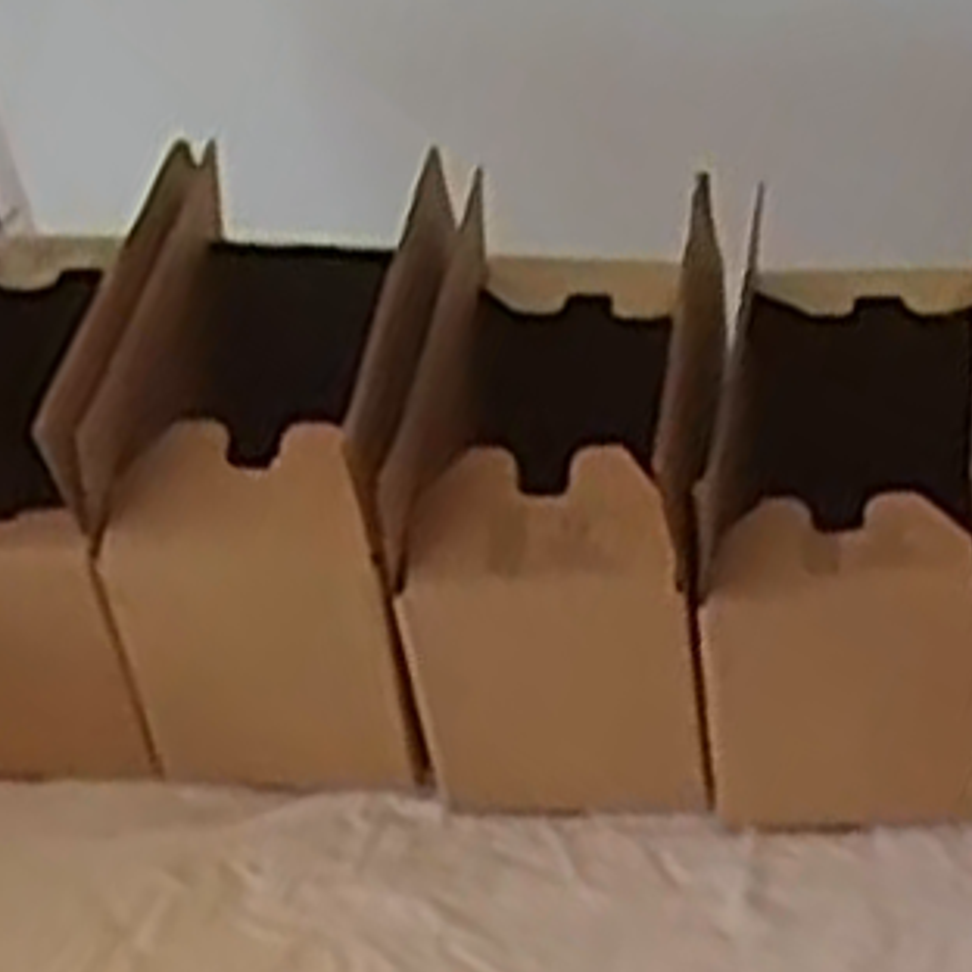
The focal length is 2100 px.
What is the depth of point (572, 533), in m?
0.801
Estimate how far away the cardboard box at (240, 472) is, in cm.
86.5
